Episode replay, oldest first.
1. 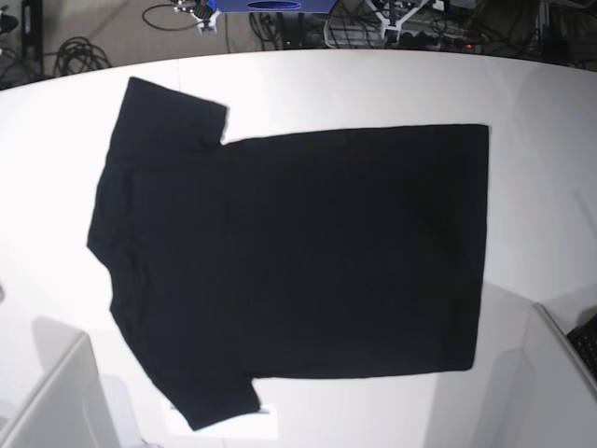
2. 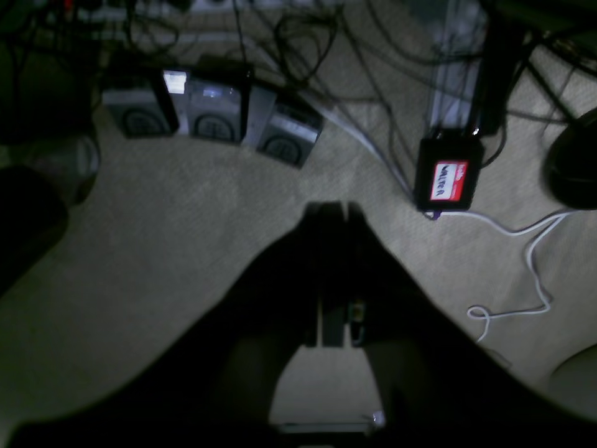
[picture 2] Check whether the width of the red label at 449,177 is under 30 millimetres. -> no
